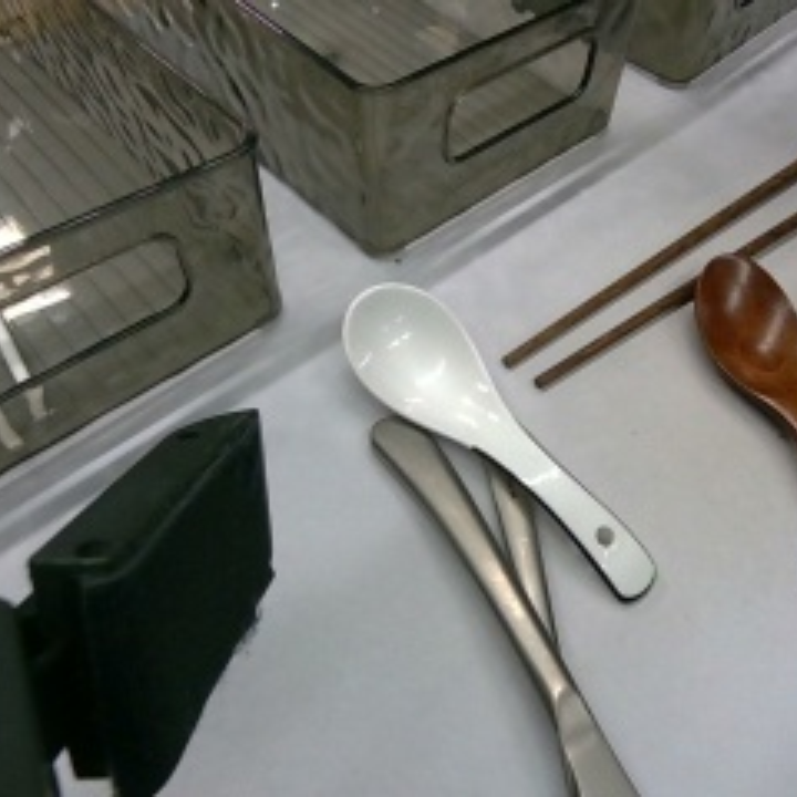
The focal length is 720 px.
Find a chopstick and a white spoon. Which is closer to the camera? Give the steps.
Chopstick: at (752, 194), depth ≈ 33.1 cm
White spoon: at (410, 350), depth ≈ 25.2 cm
Compare the depths: 25.2 < 33.1
Answer: white spoon
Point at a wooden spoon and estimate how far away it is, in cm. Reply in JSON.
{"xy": [748, 320], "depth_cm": 26.6}
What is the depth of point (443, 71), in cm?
24.2
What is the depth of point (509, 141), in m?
0.300
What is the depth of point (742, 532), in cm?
23.7
